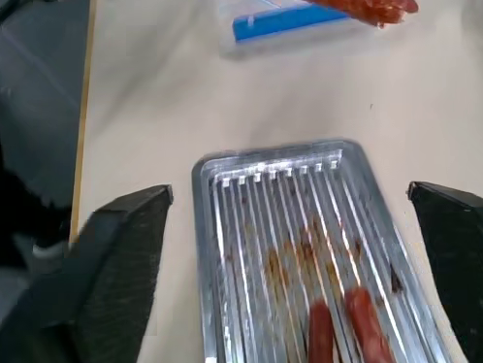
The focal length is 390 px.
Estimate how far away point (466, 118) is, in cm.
33.9
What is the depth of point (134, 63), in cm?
41.5
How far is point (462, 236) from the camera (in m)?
0.076
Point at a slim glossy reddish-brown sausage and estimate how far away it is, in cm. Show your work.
Location: (323, 337)
Opposite edges: (308, 348), (333, 348)
Size in pixels = 333 − 308 = 25 px
Real size ≈ 1.4 cm
Distance = focal length × real size / size in pixels = 390 × 1.4 / 25 = 21.8 cm
